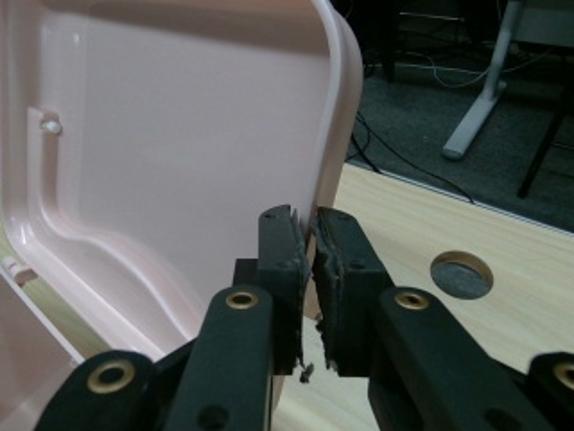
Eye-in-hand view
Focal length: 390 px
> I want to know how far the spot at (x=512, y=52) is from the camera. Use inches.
66.4 inches
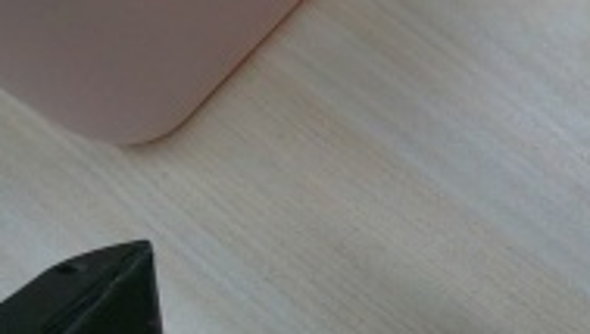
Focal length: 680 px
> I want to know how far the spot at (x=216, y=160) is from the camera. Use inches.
7.2 inches
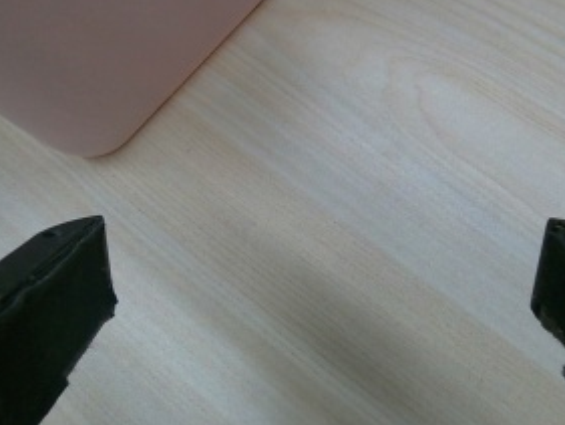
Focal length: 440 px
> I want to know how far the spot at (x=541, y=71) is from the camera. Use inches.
6.9 inches
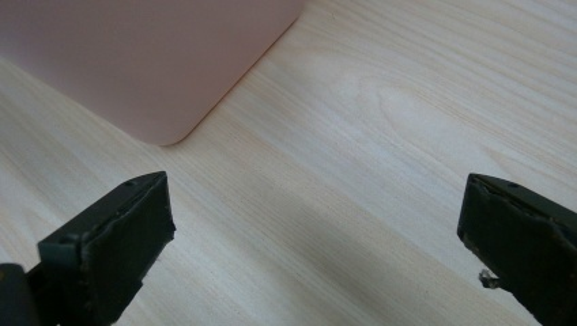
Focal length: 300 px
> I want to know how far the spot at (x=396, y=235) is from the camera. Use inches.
6.2 inches
